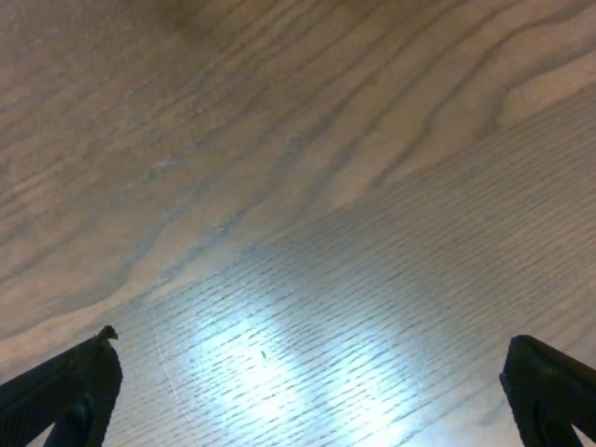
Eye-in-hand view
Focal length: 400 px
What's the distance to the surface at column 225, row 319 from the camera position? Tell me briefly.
Approximately 23.8cm.
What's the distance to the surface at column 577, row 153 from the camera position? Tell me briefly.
Approximately 22.1cm.
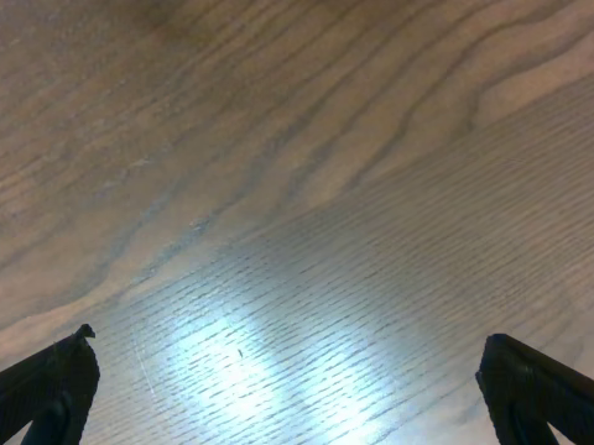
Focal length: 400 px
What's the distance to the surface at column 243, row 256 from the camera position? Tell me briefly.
Approximately 22.9cm.
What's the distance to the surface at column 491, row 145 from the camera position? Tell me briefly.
Approximately 22.5cm.
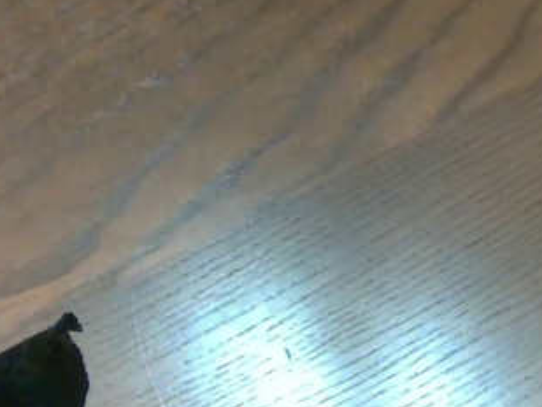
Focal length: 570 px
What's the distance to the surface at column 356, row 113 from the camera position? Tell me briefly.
Approximately 21.6cm.
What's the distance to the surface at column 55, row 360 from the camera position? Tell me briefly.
Approximately 9.6cm.
